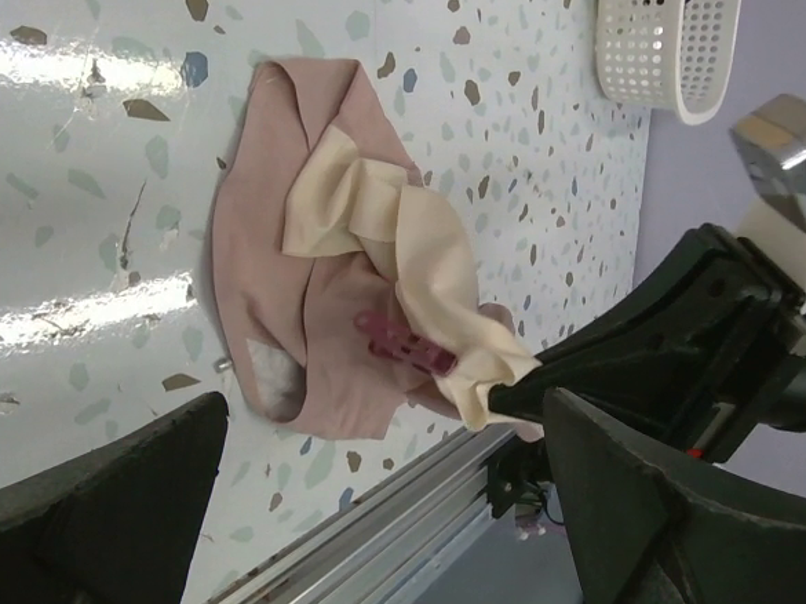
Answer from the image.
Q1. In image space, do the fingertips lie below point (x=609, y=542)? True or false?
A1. False

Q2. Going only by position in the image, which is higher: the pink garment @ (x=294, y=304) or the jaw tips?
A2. The pink garment @ (x=294, y=304)

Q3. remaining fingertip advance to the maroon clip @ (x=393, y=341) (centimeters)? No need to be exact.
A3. 9

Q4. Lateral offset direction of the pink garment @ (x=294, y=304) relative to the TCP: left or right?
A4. left

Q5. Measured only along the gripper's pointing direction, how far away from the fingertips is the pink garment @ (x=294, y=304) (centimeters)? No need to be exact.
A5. 11

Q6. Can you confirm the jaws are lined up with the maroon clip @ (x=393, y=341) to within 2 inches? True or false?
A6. False

